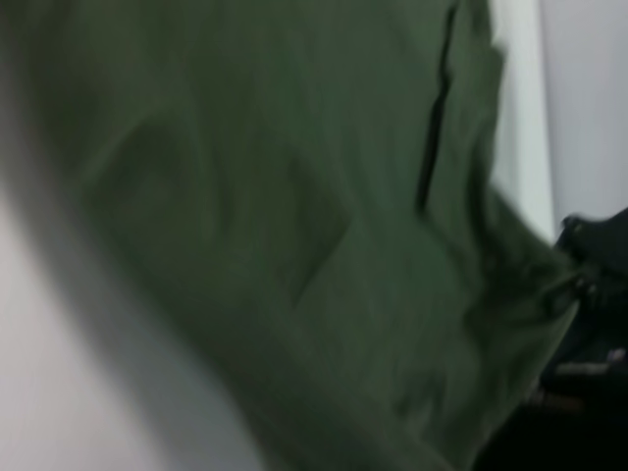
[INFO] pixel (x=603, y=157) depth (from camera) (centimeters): 83
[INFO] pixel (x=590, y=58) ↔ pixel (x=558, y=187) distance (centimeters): 18
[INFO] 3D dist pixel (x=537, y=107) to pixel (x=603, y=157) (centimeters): 13
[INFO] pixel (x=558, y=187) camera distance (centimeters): 87
